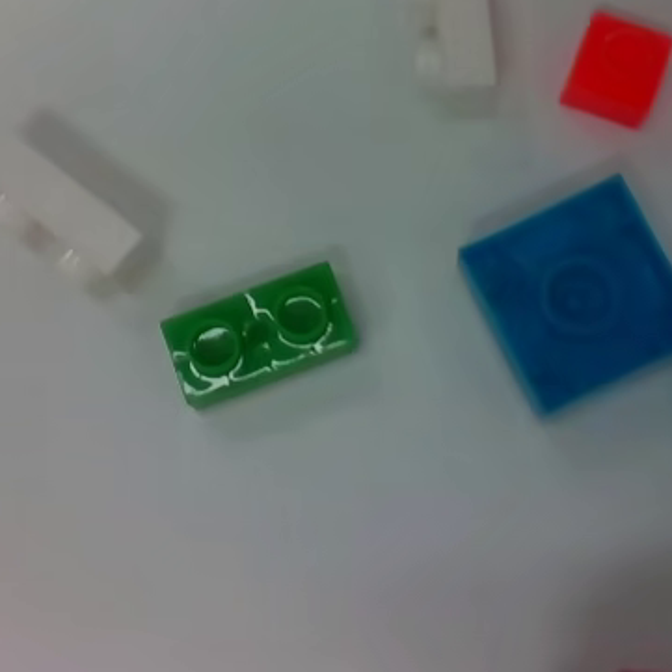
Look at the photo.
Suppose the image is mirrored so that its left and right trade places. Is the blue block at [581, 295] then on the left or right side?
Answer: left
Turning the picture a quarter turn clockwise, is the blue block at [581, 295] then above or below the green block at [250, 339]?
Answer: below
